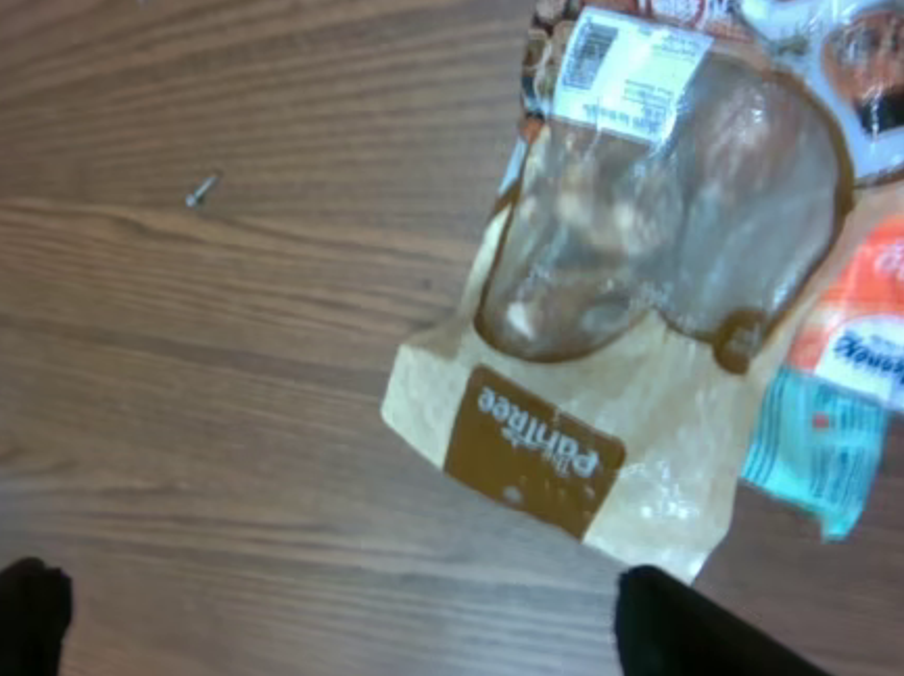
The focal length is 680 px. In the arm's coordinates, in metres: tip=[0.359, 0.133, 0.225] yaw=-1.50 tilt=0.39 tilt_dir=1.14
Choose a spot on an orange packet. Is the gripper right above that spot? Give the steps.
Orange packet: at (896, 339)
Spot straight below the gripper: (522, 328)
Error right in the picture ~ 0.120 m
Error up in the picture ~ 0.010 m
Picture right, in the arm's axes = (cos(yaw), sin(yaw)) = (cos(-1.50), sin(-1.50)) = (0.071, -0.997)
Picture up, in the arm's axes = (-sin(yaw), cos(yaw)) = (0.997, 0.071)
Move = error right * picture right + error up * picture up = 0.120 * (0.071, -0.997) + 0.010 * (0.997, 0.071) = (0.018, -0.119) m
Goal = tip + move = (0.359, 0.133) + (0.018, -0.119) = (0.377, 0.014) m
Distance to move = sqrt(0.018**2 + (-0.119)**2) = 0.120 m
Lined up (within 0.02 m)? 0.120 >= 0.02, so no
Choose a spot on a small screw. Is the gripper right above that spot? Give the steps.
Small screw: at (209, 182)
Spot straight below the gripper: (522, 328)
Error right in the picture ~ -0.167 m
Error up in the picture ~ 0.056 m
Picture right, in the arm's axes = (cos(yaw), sin(yaw)) = (cos(-1.50), sin(-1.50)) = (0.071, -0.997)
Picture up, in the arm's axes = (-sin(yaw), cos(yaw)) = (0.997, 0.071)
Move = error right * picture right + error up * picture up = -0.167 * (0.071, -0.997) + 0.056 * (0.997, 0.071) = (0.044, 0.170) m
Goal = tip + move = (0.359, 0.133) + (0.044, 0.170) = (0.403, 0.303) m
Distance to move = sqrt(0.044**2 + 0.170**2) = 0.176 m
Lined up (within 0.02 m)? 0.176 >= 0.02, so no
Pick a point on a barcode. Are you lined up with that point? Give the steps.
Barcode: at (600, 36)
Spot straight below the gripper: (522, 328)
Error right in the picture ~ 0.020 m
Error up in the picture ~ 0.110 m
Picture right, in the arm's axes = (cos(yaw), sin(yaw)) = (cos(-1.50), sin(-1.50)) = (0.071, -0.997)
Picture up, in the arm's axes = (-sin(yaw), cos(yaw)) = (0.997, 0.071)
Move = error right * picture right + error up * picture up = 0.020 * (0.071, -0.997) + 0.110 * (0.997, 0.071) = (0.111, -0.012) m
Goal = tip + move = (0.359, 0.133) + (0.111, -0.012) = (0.470, 0.121) m
Distance to move = sqrt(0.111**2 + (-0.012)**2) = 0.112 m
Lined up (within 0.02 m)? 0.112 >= 0.02, so no
